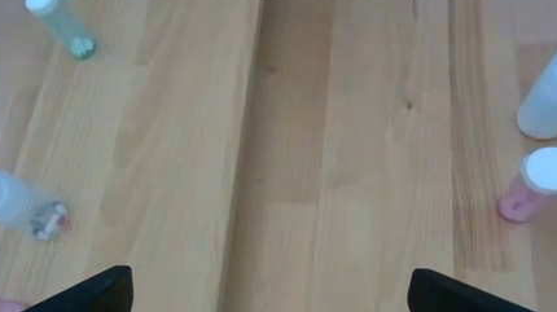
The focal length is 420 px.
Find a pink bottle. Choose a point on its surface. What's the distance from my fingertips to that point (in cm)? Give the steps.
Where the fingertips would meet: pixel (271, 292), depth ≈ 11.0 cm
Pink bottle: pixel (549, 175), depth ≈ 23.0 cm
Forward = object depth − fingertip depth = 23.0 − 11.0 = 12.0 cm
Right of the fingertips ≈ 16.5 cm
Down from the fingertips ≈ -4.4 cm
Distance = √(forward² + right² + down²) = √(12.0² + 16.5² + (-4.4)²) = 20.9 cm
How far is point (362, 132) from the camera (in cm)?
33.4
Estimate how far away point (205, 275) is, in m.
0.281
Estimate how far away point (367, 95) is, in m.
0.344
